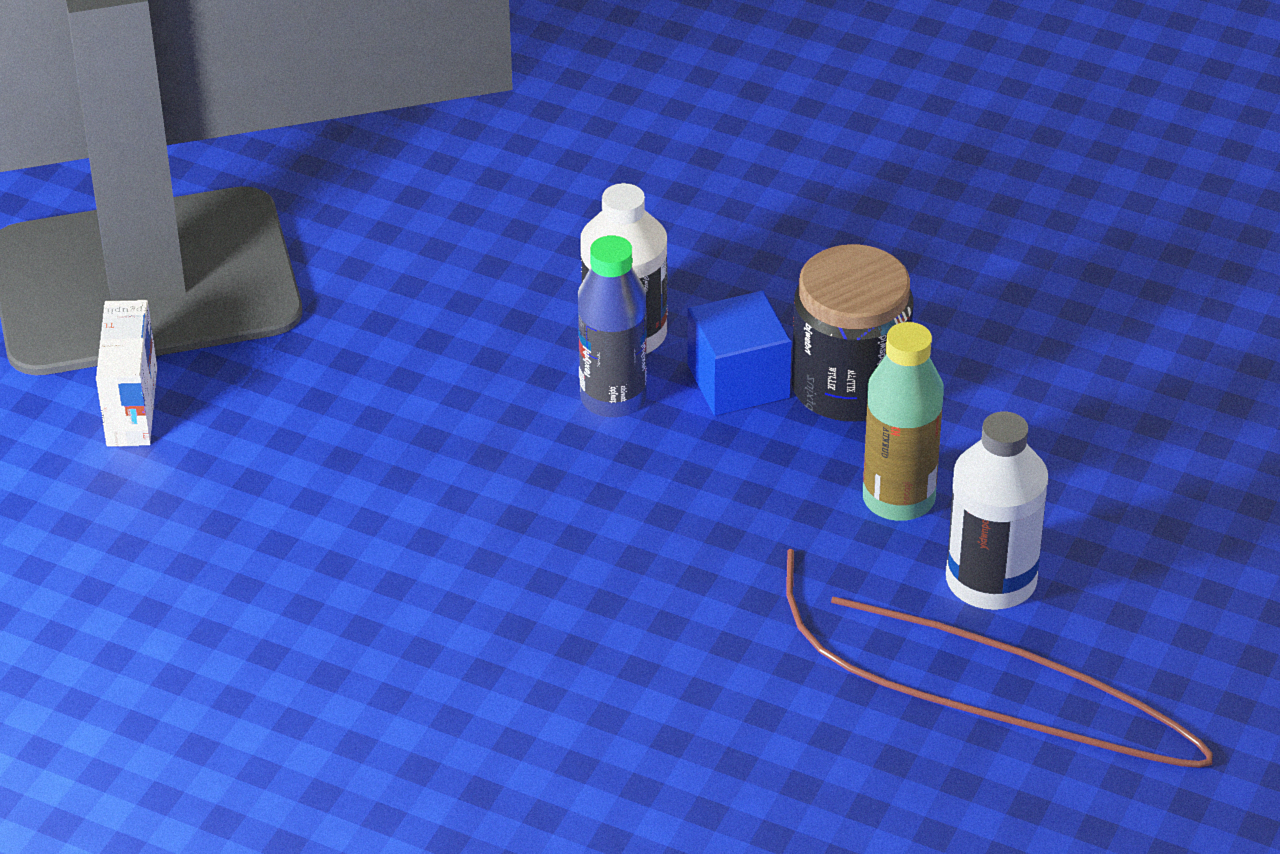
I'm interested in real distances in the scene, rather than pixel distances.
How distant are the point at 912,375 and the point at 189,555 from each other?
51.6 cm

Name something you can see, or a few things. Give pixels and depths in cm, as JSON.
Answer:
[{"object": "block", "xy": [739, 352], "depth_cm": 246.1}, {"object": "bottle", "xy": [903, 427], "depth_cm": 235.7}]

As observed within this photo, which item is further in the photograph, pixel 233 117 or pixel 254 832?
pixel 233 117

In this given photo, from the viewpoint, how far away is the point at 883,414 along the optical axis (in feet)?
7.729

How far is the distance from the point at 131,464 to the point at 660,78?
1.913 feet

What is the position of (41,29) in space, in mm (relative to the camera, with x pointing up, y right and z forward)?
(279, -420, 2422)

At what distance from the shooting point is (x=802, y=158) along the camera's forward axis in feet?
8.887

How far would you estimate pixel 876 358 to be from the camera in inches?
96.24

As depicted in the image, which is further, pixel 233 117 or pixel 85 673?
pixel 233 117

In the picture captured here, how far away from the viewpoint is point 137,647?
2.336 m

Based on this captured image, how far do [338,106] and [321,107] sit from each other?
0.041ft

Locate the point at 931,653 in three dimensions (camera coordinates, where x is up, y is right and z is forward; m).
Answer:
(-0.153, 0.196, 2.327)

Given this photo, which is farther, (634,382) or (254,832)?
(634,382)

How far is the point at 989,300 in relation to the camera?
2.586 m

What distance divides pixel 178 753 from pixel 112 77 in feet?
1.620

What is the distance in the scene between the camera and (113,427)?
8.085ft

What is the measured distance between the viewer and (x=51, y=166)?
8.882 feet

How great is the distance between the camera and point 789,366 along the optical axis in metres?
2.487
